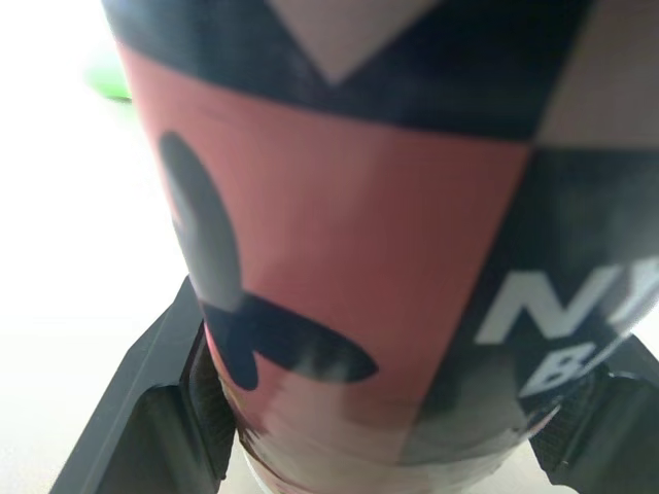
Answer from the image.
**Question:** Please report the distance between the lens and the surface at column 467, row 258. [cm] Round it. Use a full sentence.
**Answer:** From where the picture was taken, the surface at column 467, row 258 is about 4 cm away.

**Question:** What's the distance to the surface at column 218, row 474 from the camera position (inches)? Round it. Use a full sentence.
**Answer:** The surface at column 218, row 474 has a depth from the camera of 3 in.

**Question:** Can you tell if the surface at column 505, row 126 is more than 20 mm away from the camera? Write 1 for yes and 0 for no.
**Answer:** 1

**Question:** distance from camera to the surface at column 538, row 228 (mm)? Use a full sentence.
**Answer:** The surface at column 538, row 228 has a depth from the camera of 37 mm.

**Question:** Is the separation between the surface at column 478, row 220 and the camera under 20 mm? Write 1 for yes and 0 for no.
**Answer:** 0

